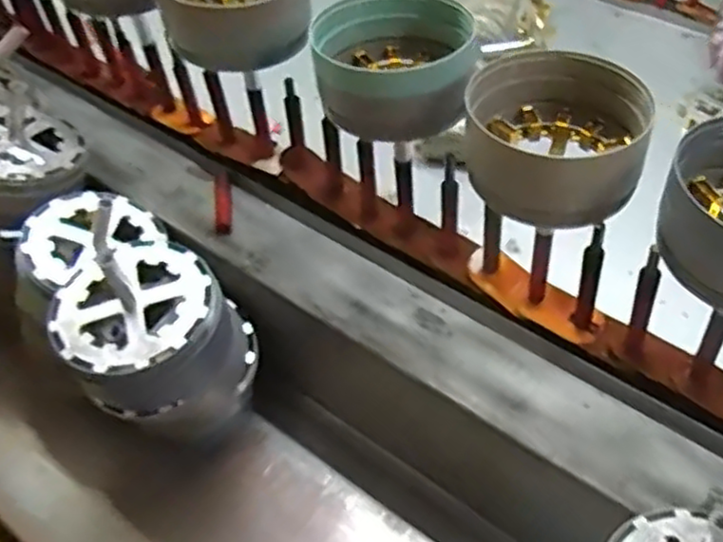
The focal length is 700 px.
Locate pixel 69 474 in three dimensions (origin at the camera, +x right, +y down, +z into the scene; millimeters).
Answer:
(-309, 217, 844)

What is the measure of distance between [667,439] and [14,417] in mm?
702

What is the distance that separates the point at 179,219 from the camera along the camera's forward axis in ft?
2.61

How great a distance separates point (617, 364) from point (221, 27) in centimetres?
45.8

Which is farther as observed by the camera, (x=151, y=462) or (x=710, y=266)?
(x=151, y=462)

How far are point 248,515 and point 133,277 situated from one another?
0.895ft

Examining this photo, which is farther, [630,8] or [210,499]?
[630,8]

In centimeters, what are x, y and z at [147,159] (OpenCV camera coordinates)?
(-25.5, -13.9, 89.9)

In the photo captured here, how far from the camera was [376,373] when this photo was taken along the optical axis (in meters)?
0.79

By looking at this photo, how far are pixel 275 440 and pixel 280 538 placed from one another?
0.10 meters

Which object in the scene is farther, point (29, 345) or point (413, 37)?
point (29, 345)

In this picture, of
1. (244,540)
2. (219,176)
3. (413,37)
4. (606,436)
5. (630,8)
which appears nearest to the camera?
(606,436)

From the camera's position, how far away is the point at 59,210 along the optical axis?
76.9 centimetres

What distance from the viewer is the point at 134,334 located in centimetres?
63.0

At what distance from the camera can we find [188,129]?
89.6cm

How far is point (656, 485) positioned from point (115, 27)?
2.445 ft

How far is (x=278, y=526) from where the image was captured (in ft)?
2.45

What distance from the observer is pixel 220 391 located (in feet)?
2.30

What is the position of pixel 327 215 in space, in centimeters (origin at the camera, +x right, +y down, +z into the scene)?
(-3.4, -6.2, 77.5)

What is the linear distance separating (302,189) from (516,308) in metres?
0.28

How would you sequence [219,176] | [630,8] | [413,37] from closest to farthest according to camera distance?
[413,37]
[219,176]
[630,8]

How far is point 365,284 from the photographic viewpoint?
696 mm

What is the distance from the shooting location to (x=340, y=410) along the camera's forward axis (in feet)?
2.69
